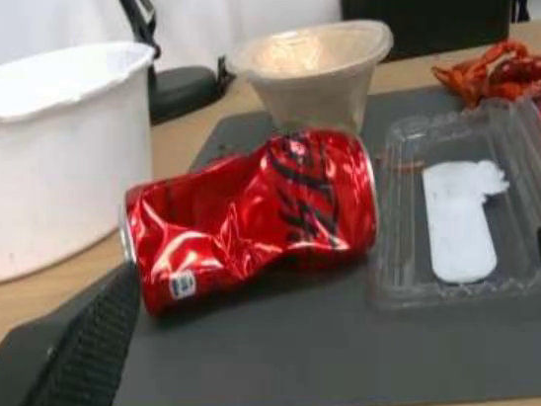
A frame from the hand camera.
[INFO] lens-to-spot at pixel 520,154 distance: 32.0 cm
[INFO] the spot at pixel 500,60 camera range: 50.0 cm
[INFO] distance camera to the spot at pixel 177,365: 24.2 cm
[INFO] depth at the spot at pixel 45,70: 49.6 cm
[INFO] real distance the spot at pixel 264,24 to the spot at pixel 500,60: 36.5 cm
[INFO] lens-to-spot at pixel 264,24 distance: 74.9 cm
